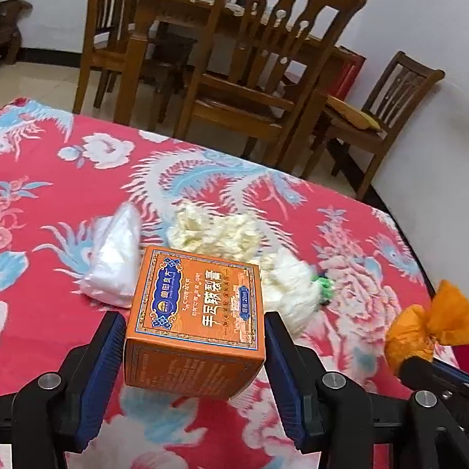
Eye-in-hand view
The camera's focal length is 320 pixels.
The orange carton is roughly 0.046 metres across.
The photo places the orange carton at a depth of 0.103 metres.
The white plastic bag at (111, 278) has a depth from the camera of 0.189 metres.
